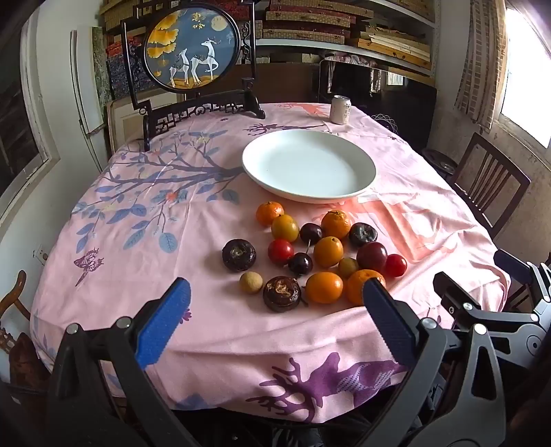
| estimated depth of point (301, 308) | 21.1 centimetres |
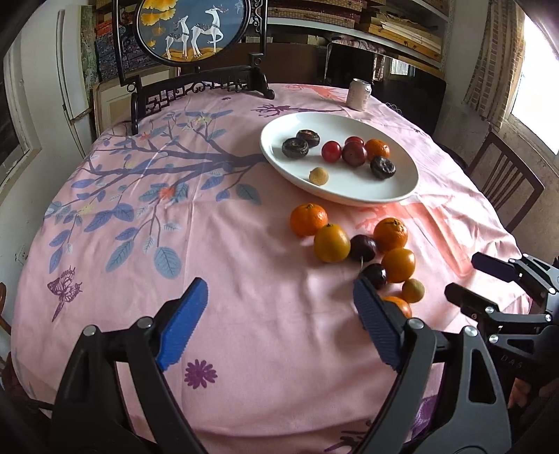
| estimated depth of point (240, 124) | 38.3 centimetres |
